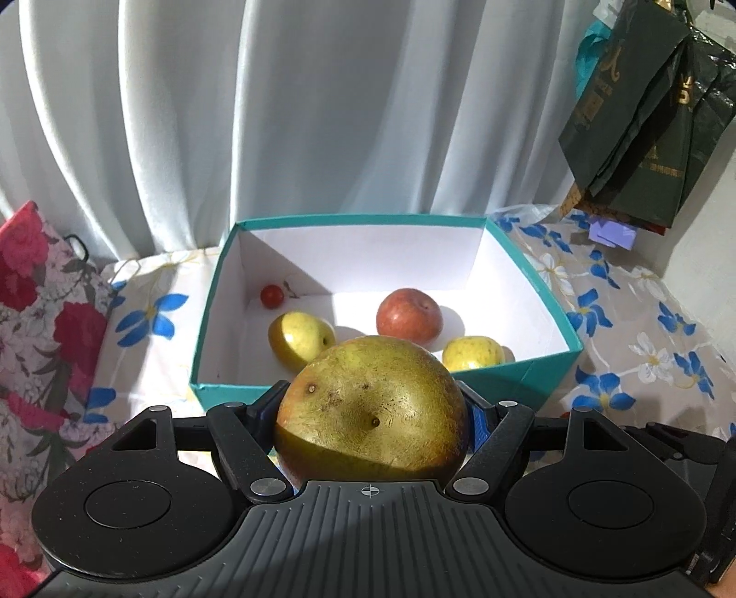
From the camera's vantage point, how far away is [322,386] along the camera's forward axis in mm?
104

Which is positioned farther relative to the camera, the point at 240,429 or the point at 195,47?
the point at 195,47

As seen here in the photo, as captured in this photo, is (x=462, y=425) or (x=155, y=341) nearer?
(x=462, y=425)

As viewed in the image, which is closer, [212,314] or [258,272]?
[212,314]

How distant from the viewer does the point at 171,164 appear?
1.214 feet

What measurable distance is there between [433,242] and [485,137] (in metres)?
0.267

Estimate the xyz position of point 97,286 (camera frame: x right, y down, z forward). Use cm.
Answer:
(-35.5, -2.3, 35.0)

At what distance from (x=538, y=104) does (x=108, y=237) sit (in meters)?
0.739

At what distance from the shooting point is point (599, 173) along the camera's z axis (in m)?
0.371

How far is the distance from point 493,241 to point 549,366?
0.182 meters

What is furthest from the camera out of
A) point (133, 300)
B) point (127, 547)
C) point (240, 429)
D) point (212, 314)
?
point (133, 300)

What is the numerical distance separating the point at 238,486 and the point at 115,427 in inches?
12.22

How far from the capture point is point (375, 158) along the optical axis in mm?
504

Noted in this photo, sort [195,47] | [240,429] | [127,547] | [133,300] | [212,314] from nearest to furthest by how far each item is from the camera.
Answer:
[127,547] → [240,429] → [212,314] → [195,47] → [133,300]

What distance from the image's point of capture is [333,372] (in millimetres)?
106

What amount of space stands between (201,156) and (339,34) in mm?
241

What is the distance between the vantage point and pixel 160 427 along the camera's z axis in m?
0.077

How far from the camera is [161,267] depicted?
444mm

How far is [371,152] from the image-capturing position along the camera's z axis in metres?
0.494

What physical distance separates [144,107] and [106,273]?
270mm

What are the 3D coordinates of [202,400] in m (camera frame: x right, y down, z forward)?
(-0.107, 0.062, 0.198)

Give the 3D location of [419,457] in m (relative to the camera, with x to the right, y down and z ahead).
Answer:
(0.015, 0.044, 0.091)

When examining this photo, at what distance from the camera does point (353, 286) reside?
16.57 inches
